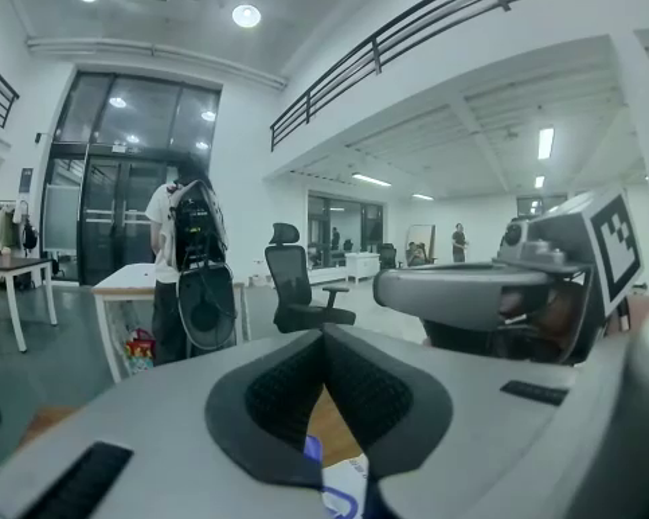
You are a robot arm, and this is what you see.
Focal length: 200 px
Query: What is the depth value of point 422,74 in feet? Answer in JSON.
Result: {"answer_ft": 4.2}
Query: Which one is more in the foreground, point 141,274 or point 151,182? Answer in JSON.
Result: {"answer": "point 141,274"}
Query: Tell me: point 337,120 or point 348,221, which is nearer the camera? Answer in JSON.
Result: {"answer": "point 337,120"}
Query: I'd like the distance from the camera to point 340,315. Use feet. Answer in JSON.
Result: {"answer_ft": 5.3}
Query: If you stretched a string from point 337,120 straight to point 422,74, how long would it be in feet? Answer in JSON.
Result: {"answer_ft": 4.1}
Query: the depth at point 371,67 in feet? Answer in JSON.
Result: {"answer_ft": 5.8}
